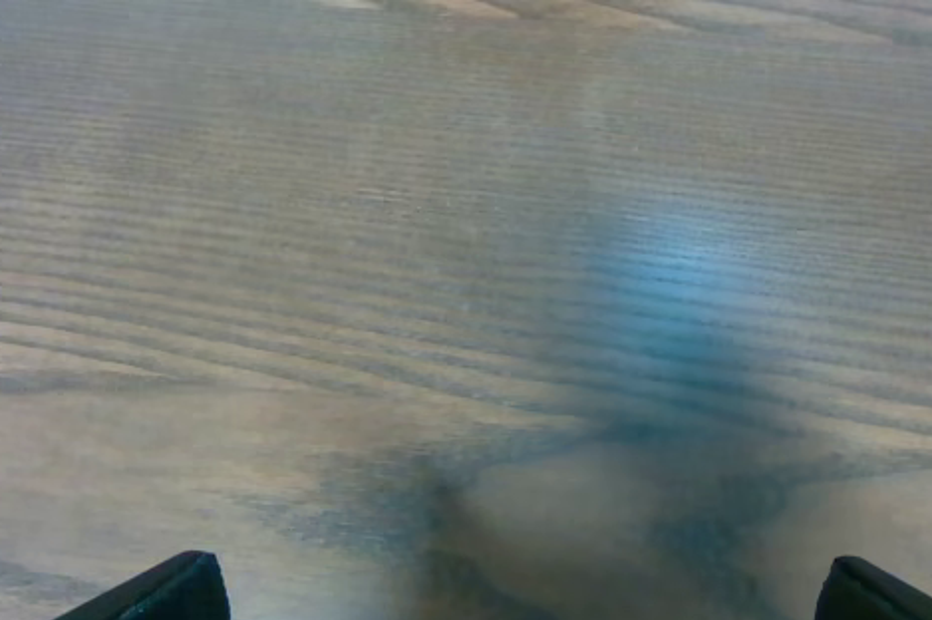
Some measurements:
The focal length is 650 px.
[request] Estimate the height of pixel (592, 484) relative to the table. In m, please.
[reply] 0.000 m.
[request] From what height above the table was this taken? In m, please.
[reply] 0.190 m.
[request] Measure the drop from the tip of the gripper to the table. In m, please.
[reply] 0.089 m.
